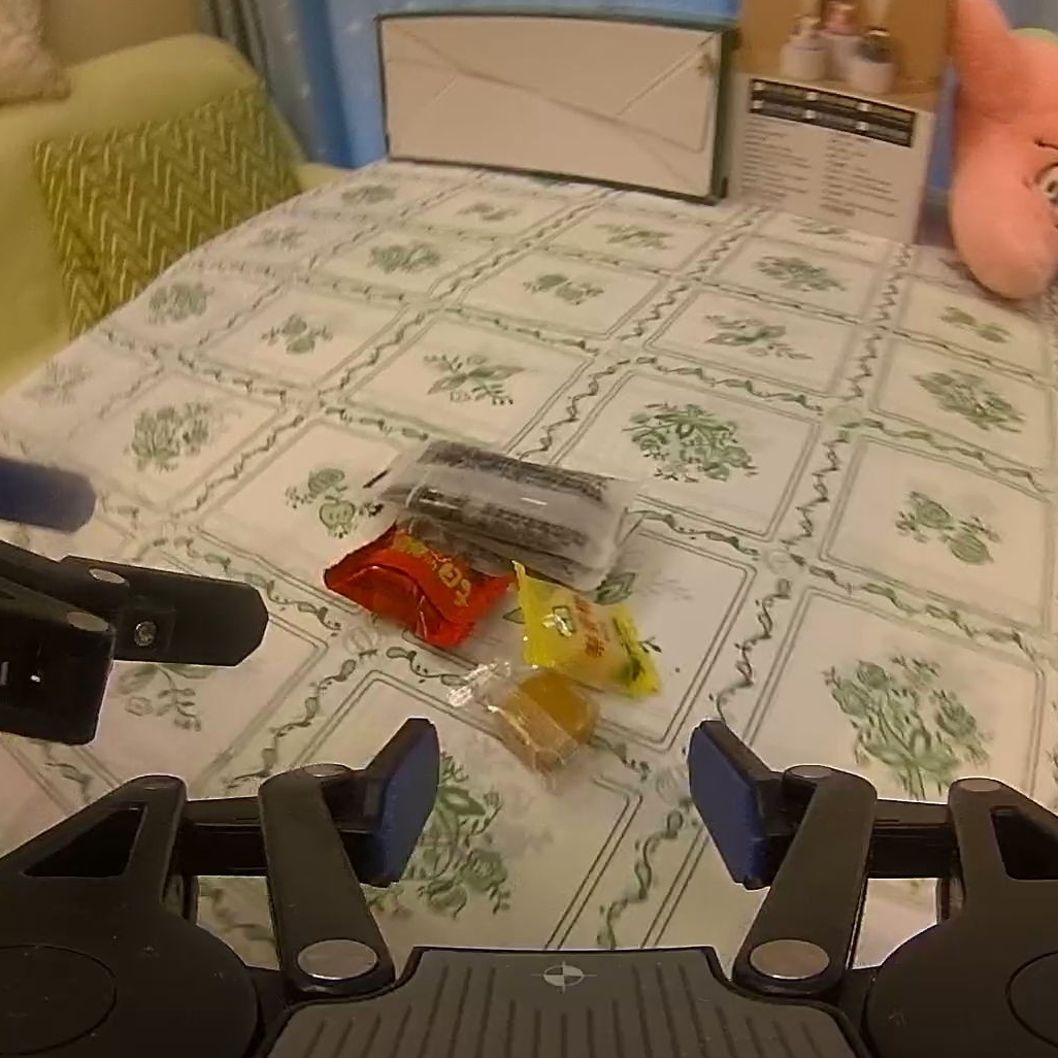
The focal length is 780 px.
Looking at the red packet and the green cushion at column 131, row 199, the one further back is the green cushion.
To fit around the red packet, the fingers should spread 2.4 cm.
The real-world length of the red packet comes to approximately 4.3 cm.
